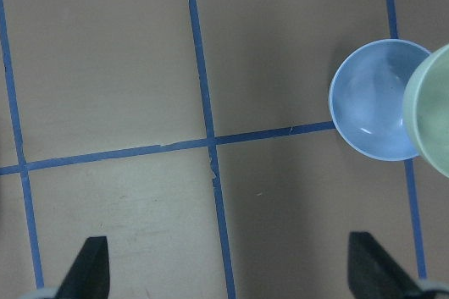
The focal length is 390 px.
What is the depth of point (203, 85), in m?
0.487
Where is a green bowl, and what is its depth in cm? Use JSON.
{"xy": [433, 107], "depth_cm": 42.7}
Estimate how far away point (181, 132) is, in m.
0.489
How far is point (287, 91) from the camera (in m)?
0.486
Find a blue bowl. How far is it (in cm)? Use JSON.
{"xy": [368, 83], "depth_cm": 47.6}
